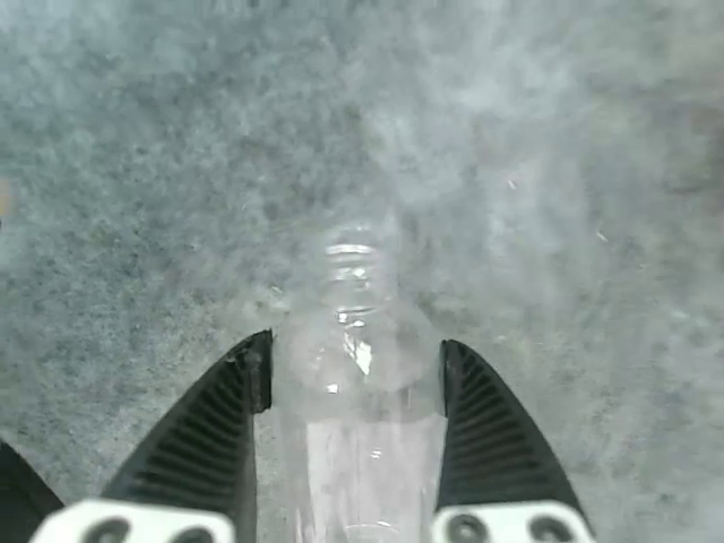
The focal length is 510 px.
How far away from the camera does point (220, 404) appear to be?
0.106 meters

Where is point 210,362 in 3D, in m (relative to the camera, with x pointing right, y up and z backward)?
(-0.051, -0.029, -0.162)

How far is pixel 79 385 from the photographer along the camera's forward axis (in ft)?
0.541

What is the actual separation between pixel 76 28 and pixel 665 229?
0.545ft

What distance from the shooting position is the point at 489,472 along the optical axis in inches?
3.57

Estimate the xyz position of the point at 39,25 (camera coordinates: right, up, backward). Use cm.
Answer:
(-8.2, 6.1, -12.5)

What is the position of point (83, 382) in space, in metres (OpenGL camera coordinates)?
(-0.093, -0.035, -0.165)

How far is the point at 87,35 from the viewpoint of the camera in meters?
0.126

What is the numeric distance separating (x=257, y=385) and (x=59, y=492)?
11.9 centimetres

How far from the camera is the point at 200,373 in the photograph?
0.163 metres

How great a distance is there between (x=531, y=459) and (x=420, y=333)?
60mm

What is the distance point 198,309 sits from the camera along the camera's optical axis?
0.510 feet

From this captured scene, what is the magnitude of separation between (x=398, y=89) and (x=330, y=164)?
0.086ft

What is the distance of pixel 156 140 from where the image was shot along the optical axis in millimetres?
136

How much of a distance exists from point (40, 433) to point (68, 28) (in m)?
0.129

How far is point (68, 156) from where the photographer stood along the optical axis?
137 millimetres

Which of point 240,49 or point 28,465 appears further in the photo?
point 28,465

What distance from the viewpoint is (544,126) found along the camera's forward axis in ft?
0.447

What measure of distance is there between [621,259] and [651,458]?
0.259 feet
